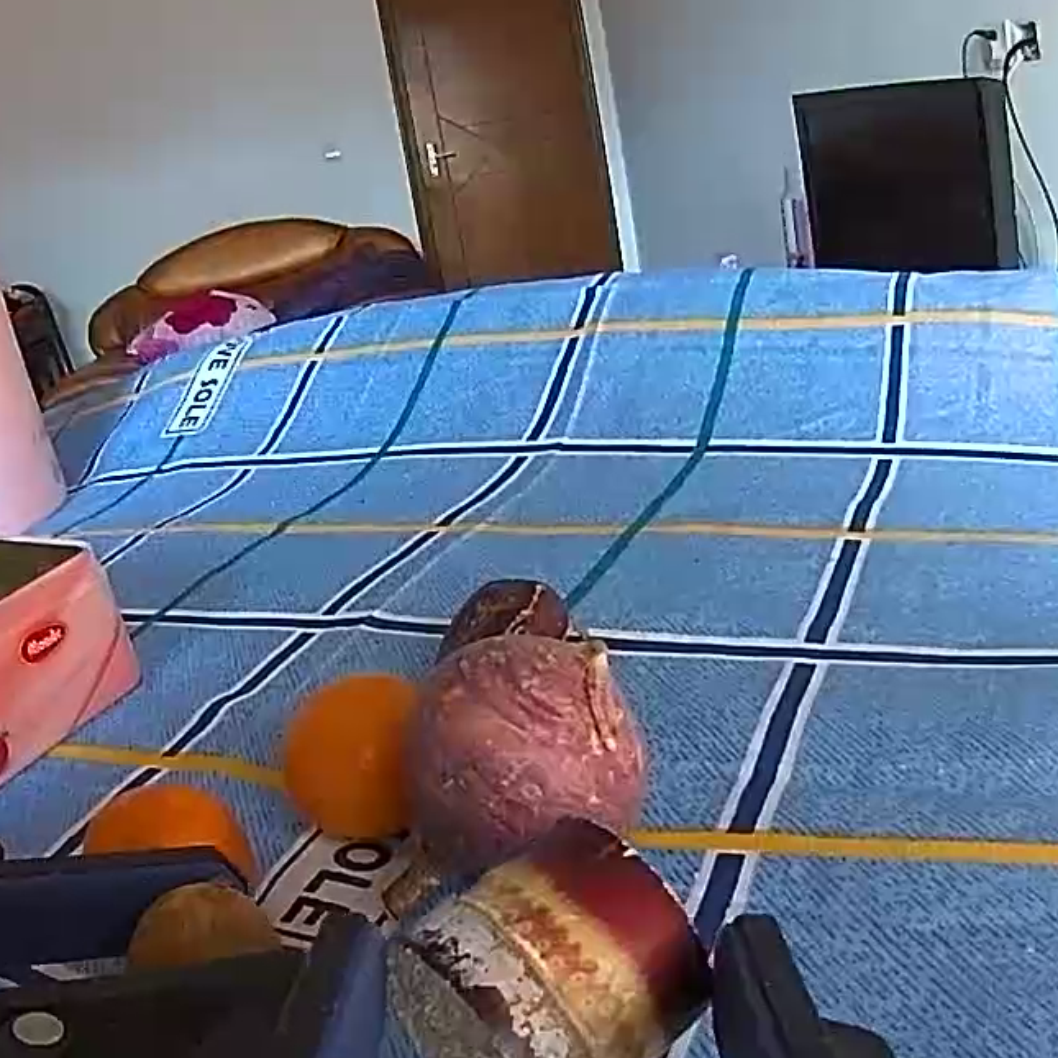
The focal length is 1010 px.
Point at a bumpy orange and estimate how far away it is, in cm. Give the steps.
Pixel: (343, 745)
Opposite edges: (342, 838), (353, 676)
Size in the image = sqrt((353 - 342)^2 + (838 - 676)^2) = 162 px
Real size ≈ 3.5 cm
Distance = focal length * real size / size in the image = 1010 * 3.5 / 162 = 21.8 cm
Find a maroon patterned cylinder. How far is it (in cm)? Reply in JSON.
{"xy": [543, 989], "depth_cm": 11.0}
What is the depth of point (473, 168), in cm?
407.2
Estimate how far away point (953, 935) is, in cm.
16.3
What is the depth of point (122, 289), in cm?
379.1
